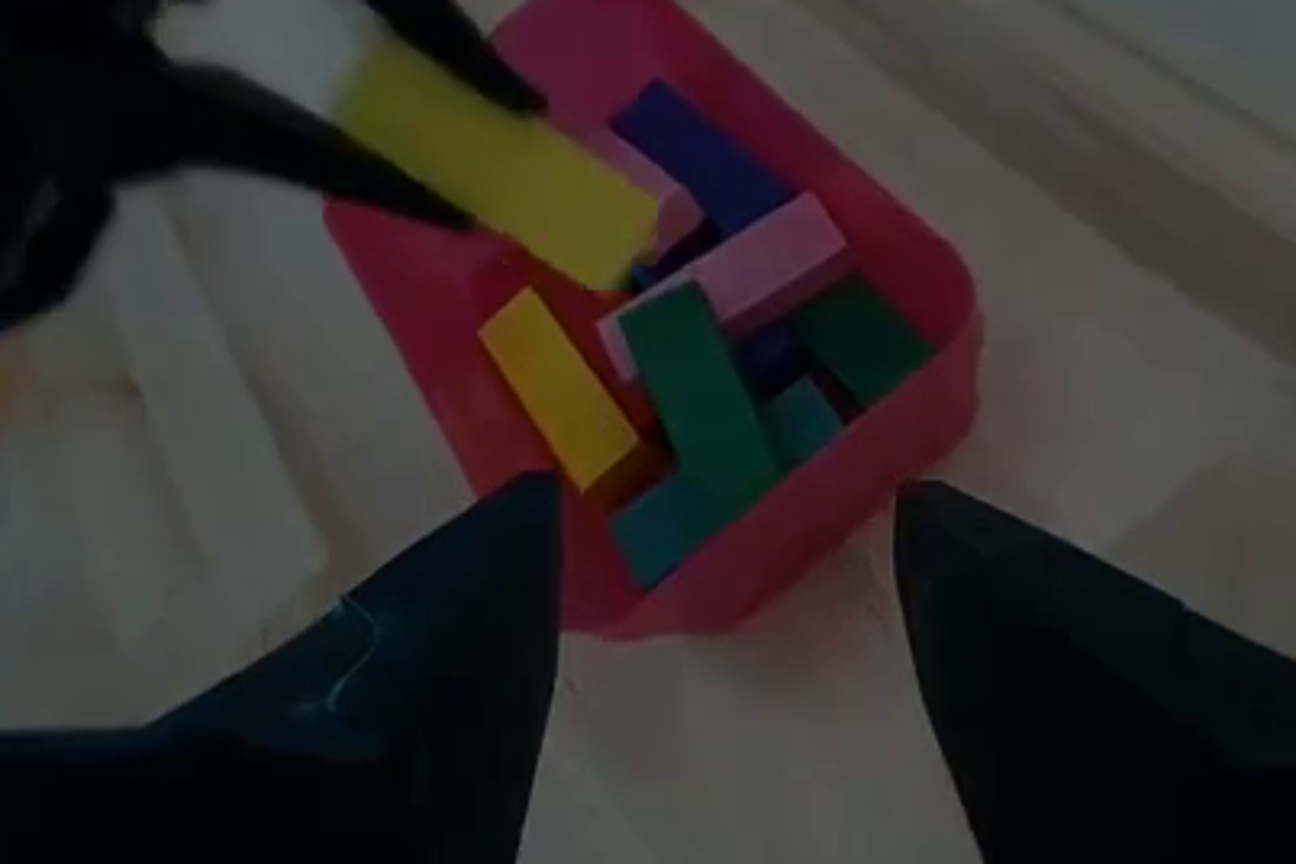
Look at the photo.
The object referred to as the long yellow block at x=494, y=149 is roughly 7.2 cm long.
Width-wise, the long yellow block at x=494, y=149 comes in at 2.4 cm.
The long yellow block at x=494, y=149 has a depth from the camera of 22.3 cm.
